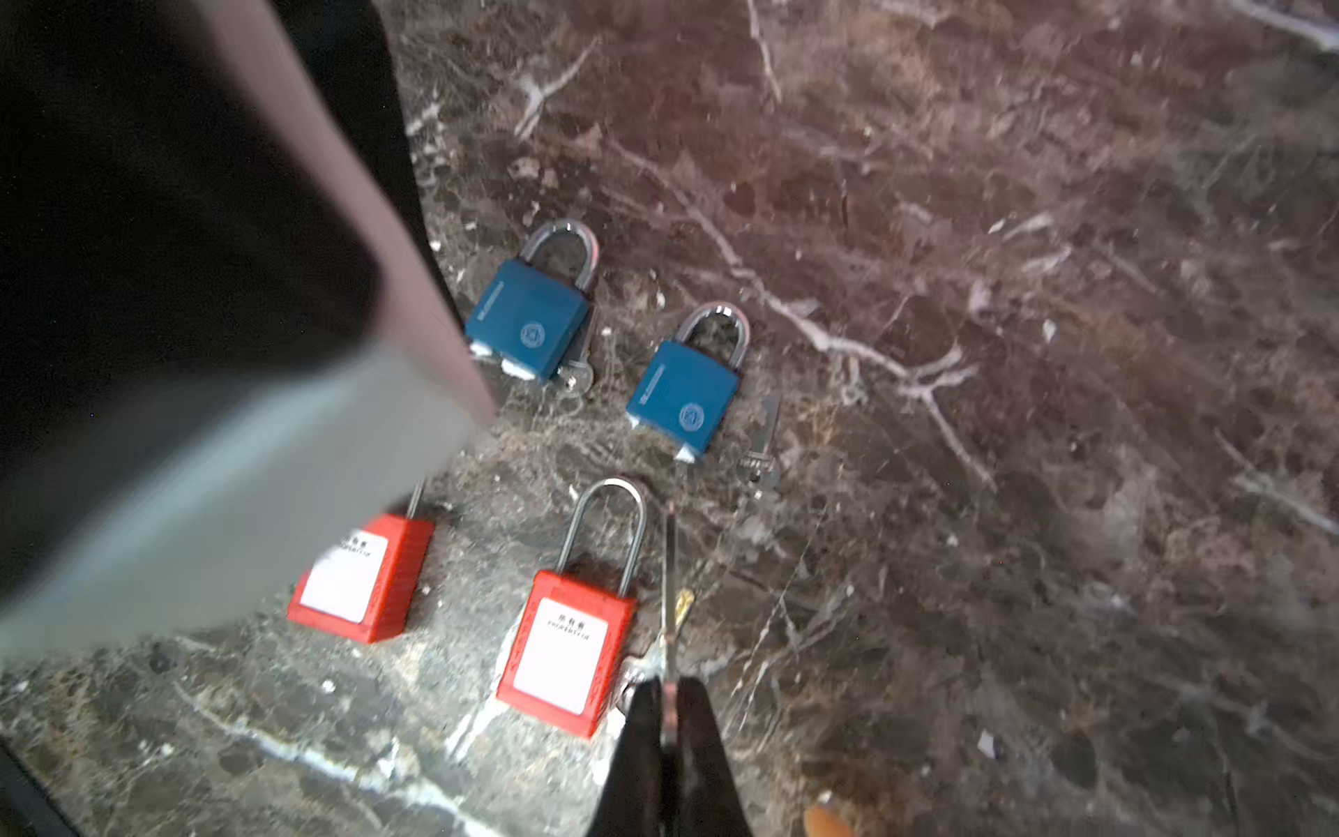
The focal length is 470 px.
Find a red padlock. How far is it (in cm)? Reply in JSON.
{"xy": [560, 672], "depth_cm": 17.2}
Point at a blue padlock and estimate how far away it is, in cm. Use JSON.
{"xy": [685, 390], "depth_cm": 19.6}
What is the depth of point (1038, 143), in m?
0.222
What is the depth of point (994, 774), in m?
0.171
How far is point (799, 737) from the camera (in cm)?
17.8
